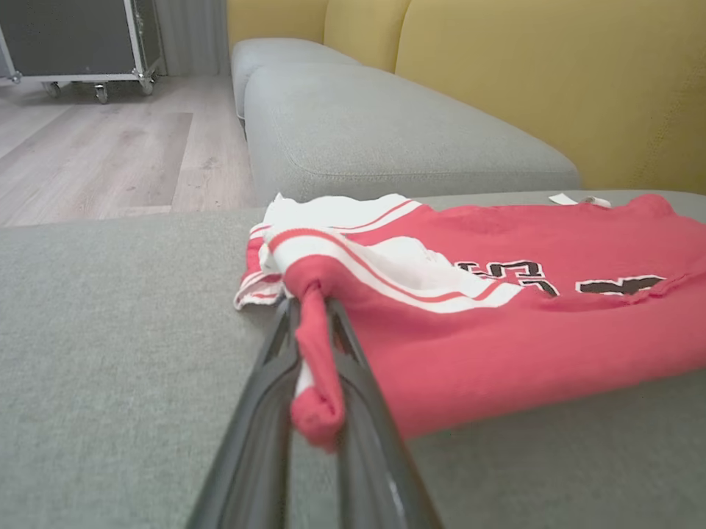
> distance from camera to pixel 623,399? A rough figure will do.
About 192 millimetres.
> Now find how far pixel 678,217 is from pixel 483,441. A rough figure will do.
About 331 millimetres.
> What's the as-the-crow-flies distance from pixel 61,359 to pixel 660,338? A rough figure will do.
About 299 millimetres.
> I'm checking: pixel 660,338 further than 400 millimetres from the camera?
No.
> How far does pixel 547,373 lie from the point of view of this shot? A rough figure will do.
About 148 millimetres.
